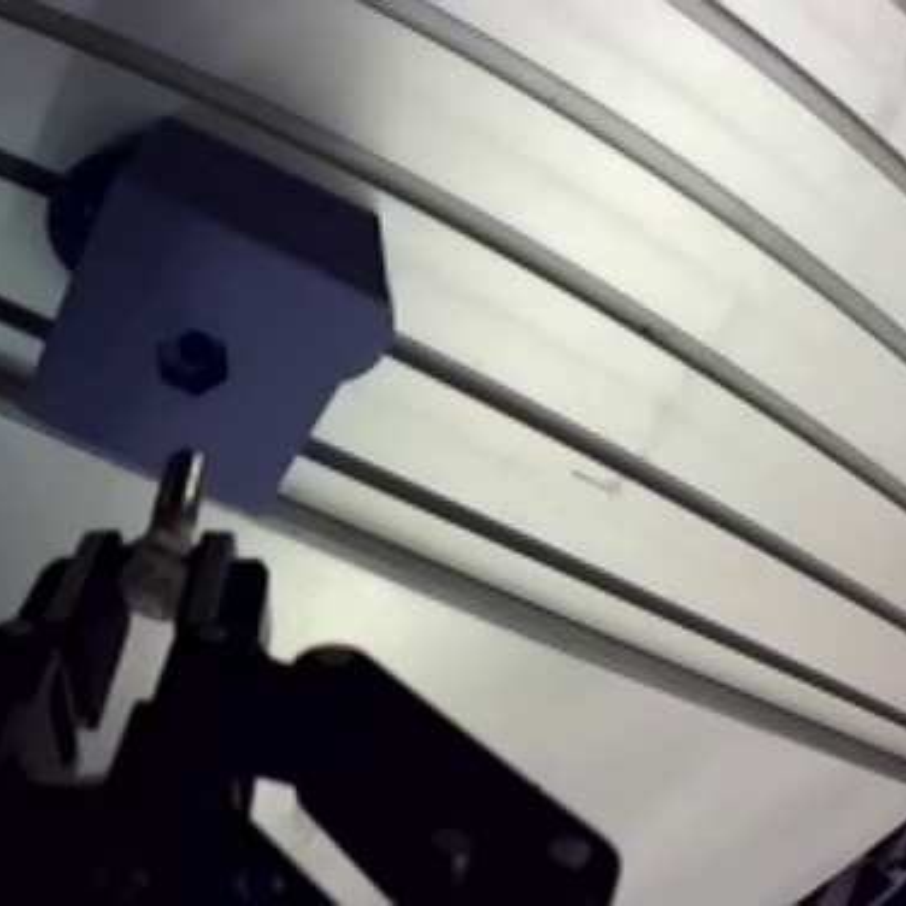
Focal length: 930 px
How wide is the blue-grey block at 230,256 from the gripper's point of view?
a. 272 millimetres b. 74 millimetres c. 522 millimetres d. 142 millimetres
b. 74 millimetres
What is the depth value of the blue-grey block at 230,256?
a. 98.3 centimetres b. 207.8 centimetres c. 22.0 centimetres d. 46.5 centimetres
c. 22.0 centimetres
